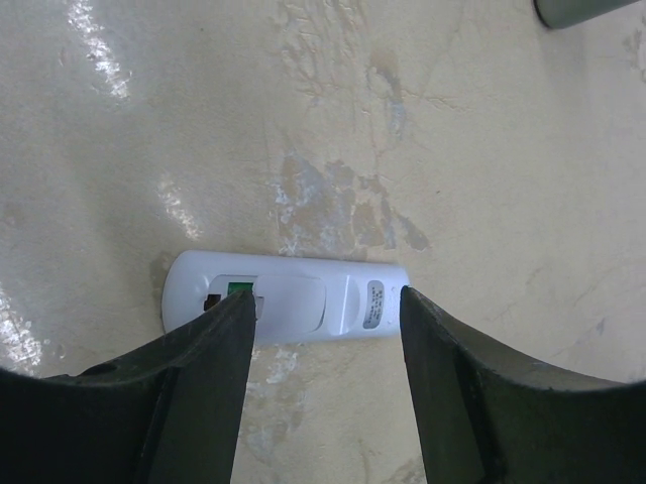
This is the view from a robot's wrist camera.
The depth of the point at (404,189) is 255 millimeters.
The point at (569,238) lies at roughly 360 millimeters from the camera.
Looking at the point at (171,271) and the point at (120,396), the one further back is the point at (171,271).
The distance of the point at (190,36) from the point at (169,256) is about 103 millimeters.
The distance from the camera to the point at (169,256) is 187 millimeters.
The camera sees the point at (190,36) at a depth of 182 millimeters.
